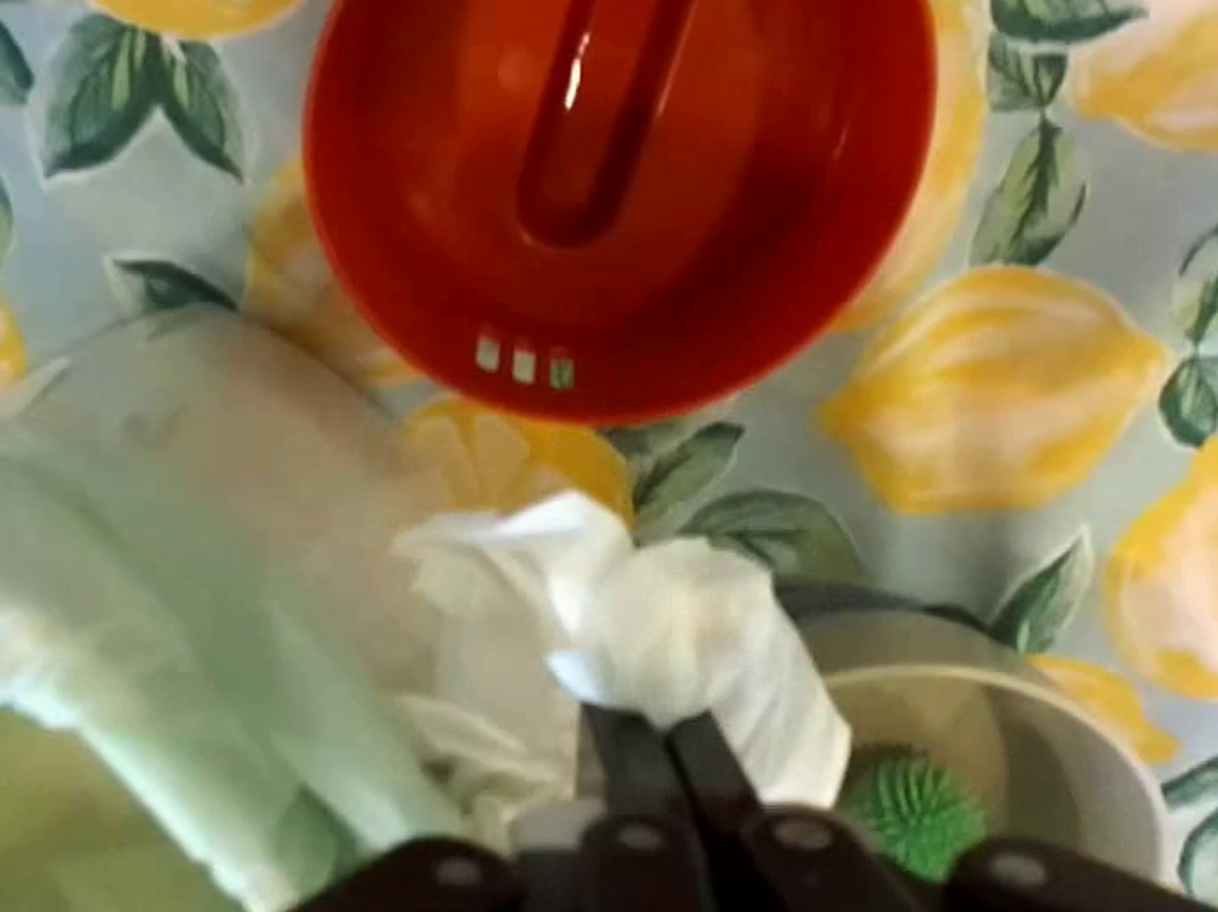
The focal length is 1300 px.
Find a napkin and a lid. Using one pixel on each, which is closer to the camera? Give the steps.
Napkin: at (689, 639), depth ≈ 16.3 cm
Lid: at (751, 185), depth ≈ 30.9 cm
Depths: 16.3 < 30.9
Answer: napkin
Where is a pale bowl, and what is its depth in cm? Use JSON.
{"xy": [1113, 792], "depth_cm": 35.1}
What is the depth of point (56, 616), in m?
0.16
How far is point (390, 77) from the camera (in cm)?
30.4
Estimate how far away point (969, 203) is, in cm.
32.0
